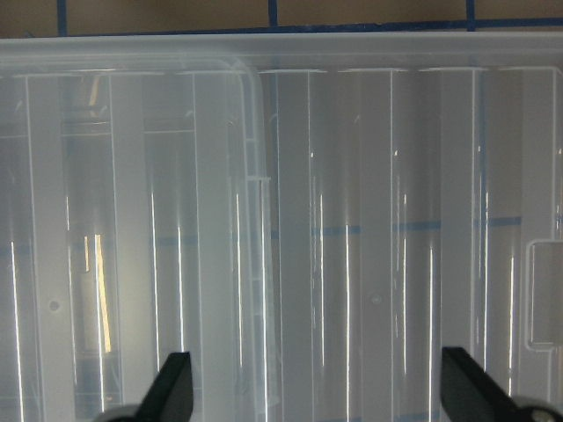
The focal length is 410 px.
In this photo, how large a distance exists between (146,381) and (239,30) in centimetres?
38.6

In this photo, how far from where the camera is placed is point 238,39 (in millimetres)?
299

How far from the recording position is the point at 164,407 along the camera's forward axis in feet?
0.370

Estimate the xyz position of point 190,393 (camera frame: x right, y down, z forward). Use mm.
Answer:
(-33, 64, 143)

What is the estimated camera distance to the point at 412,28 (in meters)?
0.486

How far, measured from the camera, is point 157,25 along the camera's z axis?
1.553 ft

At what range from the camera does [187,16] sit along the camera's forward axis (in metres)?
0.475

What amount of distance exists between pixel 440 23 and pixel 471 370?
0.471m

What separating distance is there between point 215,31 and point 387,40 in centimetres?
24.5

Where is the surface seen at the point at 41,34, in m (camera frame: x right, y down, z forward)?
(-0.277, -0.203, 0.467)

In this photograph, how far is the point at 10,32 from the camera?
0.465 m

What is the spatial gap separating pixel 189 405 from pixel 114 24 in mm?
463

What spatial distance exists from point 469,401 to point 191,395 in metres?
0.092

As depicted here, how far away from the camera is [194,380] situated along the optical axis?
335 mm

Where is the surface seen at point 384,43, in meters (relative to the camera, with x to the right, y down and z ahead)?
(0.077, -0.128, 0.312)

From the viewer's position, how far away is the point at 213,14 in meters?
0.476

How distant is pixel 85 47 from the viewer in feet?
0.960
